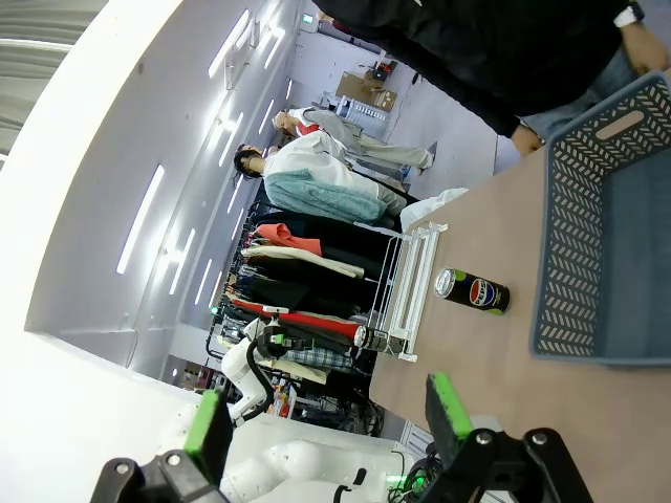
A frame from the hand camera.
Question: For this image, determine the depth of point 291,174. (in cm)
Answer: It's 184.0 centimetres away.

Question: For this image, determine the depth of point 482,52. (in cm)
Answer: It's 57.2 centimetres away.

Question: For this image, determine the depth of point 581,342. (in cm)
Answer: It's 40.1 centimetres away.

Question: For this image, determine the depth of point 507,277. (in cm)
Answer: It's 62.7 centimetres away.

